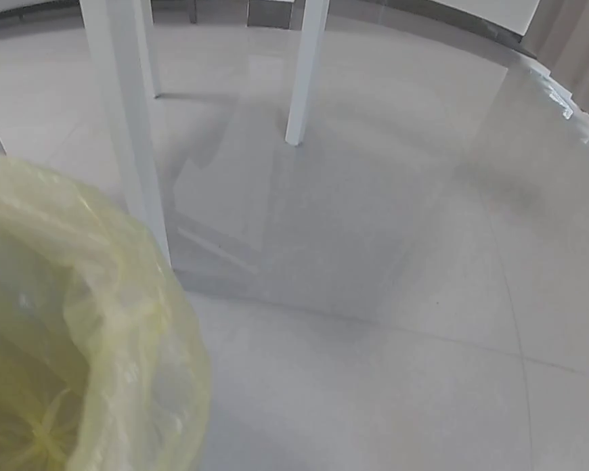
| point [512, 446] camera range | 13 inches |
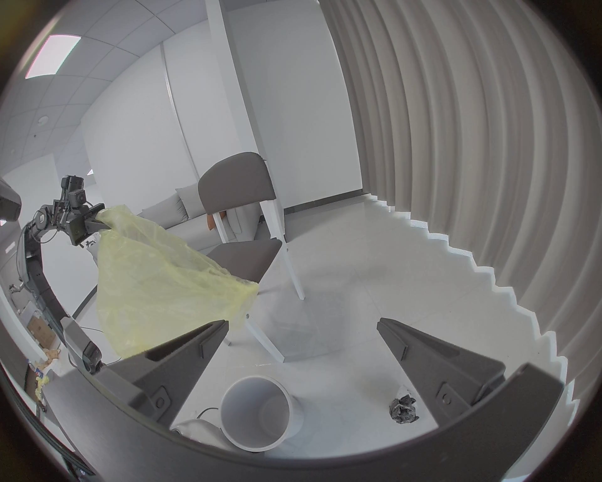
| point [392, 248] camera range | 42 inches |
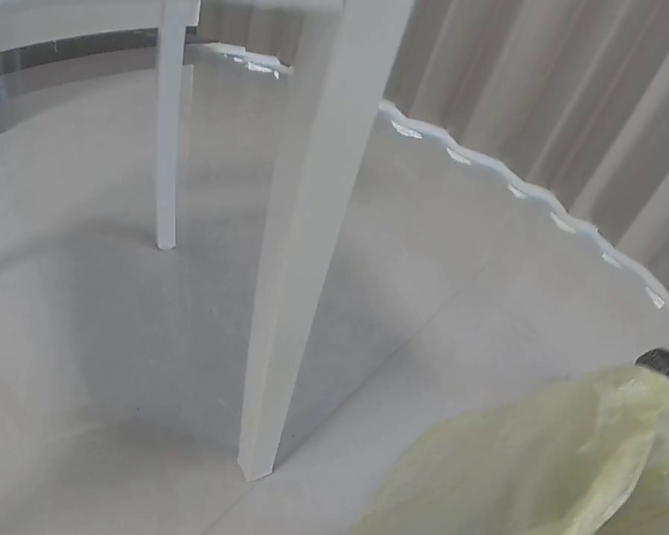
| point [562, 233] camera range | 42 inches |
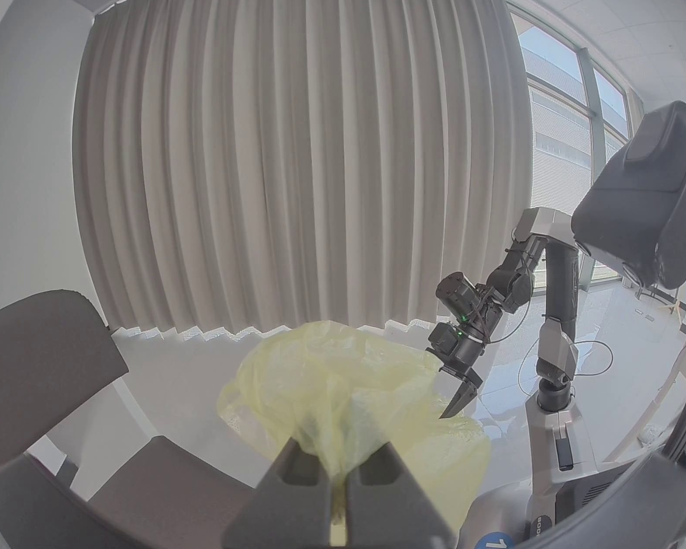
| point [346, 313] camera range | 58 inches |
